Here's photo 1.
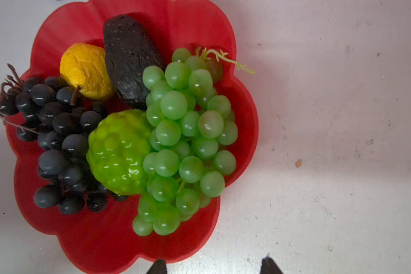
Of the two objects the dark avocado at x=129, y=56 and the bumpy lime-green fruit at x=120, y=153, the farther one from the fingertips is the dark avocado.
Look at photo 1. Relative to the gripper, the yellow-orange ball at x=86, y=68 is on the left.
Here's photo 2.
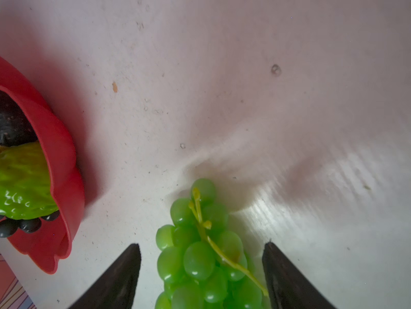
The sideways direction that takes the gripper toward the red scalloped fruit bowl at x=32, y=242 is left.
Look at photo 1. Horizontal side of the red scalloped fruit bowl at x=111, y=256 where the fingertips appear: right
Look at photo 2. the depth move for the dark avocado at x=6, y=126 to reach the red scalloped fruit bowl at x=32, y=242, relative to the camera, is farther
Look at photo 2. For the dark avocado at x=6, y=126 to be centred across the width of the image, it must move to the right.
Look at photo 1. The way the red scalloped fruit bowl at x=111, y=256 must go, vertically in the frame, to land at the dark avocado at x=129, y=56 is up.
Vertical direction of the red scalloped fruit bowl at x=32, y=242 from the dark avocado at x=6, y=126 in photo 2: down
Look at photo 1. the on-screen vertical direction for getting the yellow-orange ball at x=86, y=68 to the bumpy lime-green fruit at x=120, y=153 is down
